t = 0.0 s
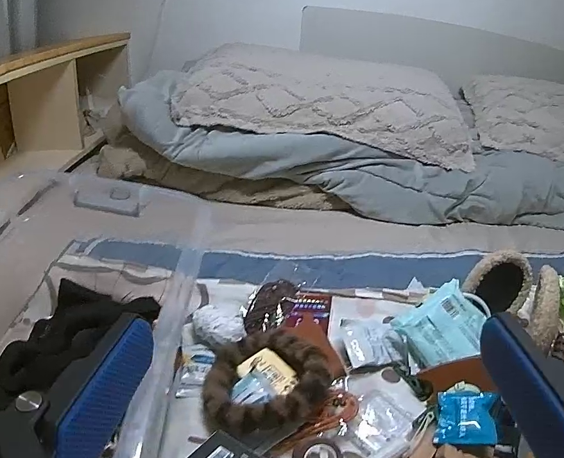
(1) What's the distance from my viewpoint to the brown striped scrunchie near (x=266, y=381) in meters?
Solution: 0.405 m
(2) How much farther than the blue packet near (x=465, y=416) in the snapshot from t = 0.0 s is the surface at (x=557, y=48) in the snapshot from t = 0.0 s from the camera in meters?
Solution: 0.672 m
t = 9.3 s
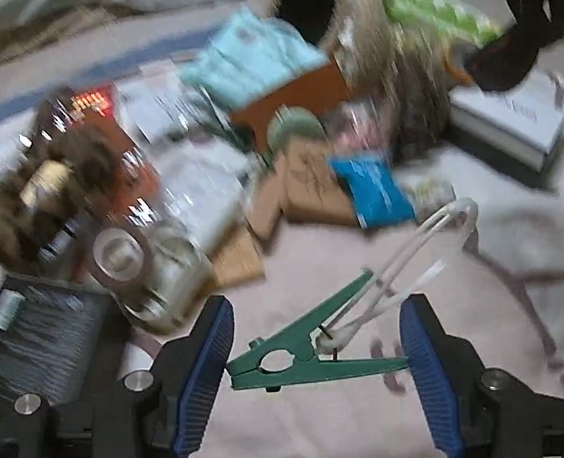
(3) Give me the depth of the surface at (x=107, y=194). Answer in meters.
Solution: 0.273 m
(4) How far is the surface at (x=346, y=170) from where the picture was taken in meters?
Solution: 0.299 m
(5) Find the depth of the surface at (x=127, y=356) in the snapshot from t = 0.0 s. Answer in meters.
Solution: 0.102 m
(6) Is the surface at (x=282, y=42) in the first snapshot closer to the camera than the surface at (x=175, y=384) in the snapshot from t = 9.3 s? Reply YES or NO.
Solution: NO
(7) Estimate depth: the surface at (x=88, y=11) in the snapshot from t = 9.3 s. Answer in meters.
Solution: 0.576 m
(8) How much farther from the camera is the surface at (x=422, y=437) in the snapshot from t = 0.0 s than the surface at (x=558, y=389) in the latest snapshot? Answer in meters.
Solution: 0.150 m
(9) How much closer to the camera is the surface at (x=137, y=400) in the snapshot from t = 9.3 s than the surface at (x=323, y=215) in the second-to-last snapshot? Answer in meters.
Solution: 0.736 m
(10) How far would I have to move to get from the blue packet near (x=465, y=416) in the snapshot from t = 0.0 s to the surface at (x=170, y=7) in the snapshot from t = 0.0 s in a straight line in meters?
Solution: 1.256 m
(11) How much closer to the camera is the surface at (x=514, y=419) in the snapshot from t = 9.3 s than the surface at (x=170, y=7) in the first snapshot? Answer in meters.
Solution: 0.992 m
